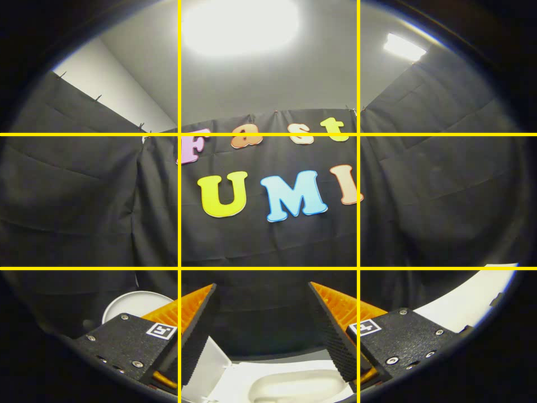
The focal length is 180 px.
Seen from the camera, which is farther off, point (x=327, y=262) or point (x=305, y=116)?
Point (x=305, y=116)
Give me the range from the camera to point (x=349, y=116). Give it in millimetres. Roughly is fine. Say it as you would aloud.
One thousand three hundred ninety millimetres
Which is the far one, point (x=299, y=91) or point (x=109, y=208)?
Point (x=299, y=91)
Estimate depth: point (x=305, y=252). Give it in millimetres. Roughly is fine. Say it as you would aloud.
One thousand fourteen millimetres
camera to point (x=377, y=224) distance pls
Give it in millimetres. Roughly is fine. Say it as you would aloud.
One thousand sixty-one millimetres
